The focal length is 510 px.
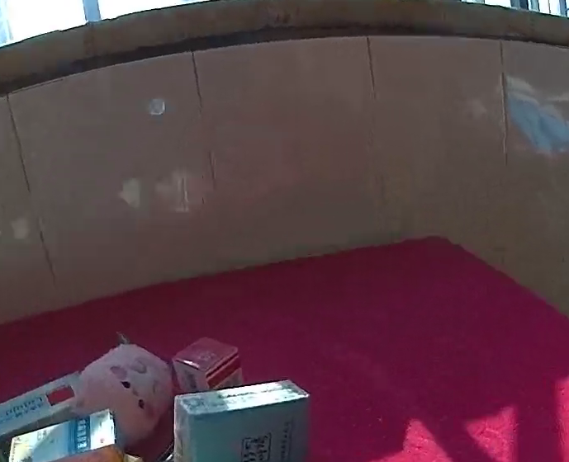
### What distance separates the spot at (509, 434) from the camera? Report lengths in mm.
278 millimeters

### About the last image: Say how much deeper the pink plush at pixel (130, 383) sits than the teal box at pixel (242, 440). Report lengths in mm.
61 millimeters

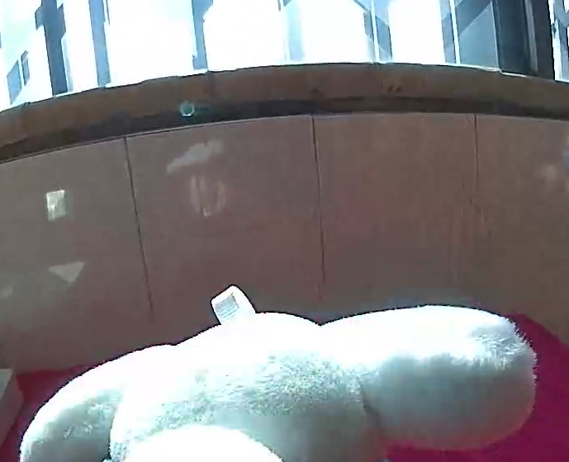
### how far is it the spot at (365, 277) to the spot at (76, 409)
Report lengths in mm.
494 millimeters

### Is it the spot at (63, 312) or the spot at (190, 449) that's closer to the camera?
the spot at (190, 449)

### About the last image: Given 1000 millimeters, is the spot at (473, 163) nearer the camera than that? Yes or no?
yes

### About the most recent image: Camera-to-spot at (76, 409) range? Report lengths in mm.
110 millimeters

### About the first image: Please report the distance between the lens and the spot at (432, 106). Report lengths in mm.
596 millimeters

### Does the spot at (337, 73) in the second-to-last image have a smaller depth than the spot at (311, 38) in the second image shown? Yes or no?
yes

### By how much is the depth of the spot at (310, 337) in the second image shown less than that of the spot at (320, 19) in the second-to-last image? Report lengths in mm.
469 millimeters

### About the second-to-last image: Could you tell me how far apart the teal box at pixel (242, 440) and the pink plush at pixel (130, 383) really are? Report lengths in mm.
99 millimeters

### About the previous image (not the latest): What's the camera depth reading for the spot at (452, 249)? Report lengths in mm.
555 millimeters

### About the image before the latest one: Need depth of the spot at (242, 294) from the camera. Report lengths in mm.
506 millimeters

